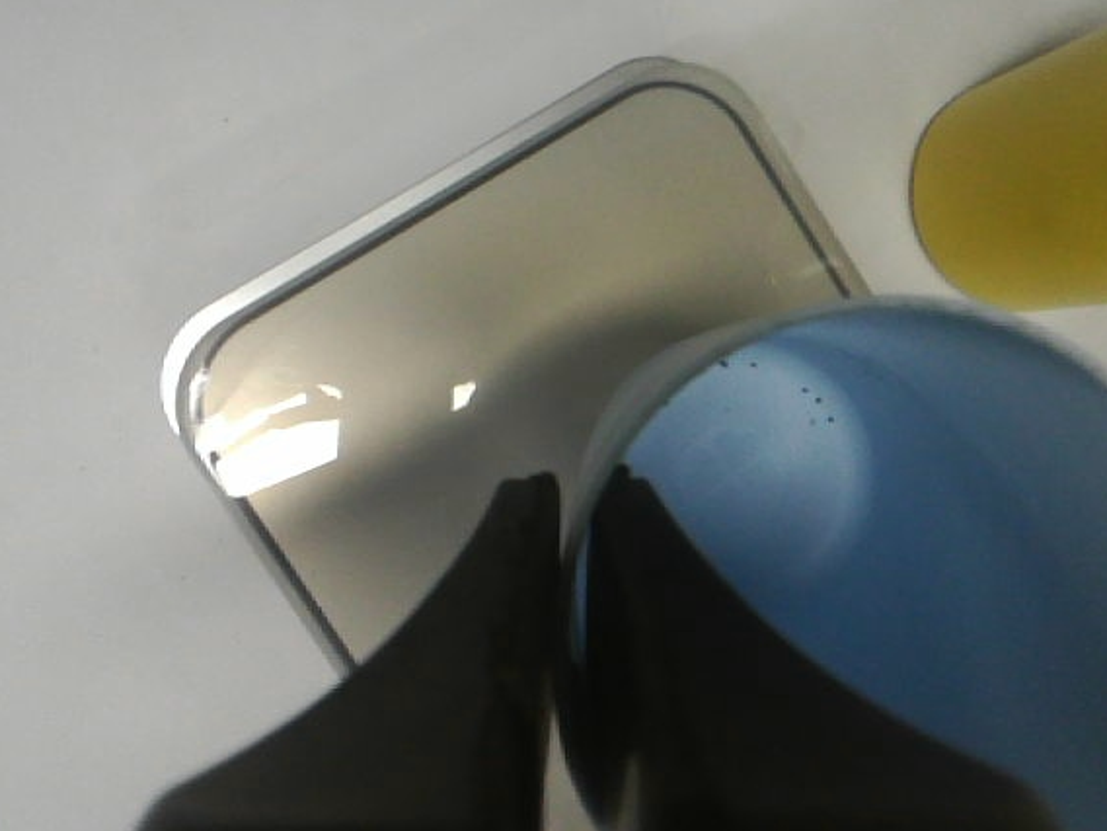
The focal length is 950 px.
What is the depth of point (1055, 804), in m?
0.13
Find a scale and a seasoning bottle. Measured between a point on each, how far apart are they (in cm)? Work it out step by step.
Scale: at (515, 309), depth ≈ 20.1 cm
Seasoning bottle: at (1078, 172), depth ≈ 19.5 cm
Offset across the image ≈ 11.8 cm
Depth offset = 20.1 - 19.5 = 0.6 cm
Total distance = √(offset across the image² + depth offset²) = √(11.8² + 0.6²) = 11.8 cm
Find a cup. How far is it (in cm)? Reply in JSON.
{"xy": [922, 545], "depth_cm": 17.1}
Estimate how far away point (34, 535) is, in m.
0.22
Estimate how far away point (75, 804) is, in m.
0.22
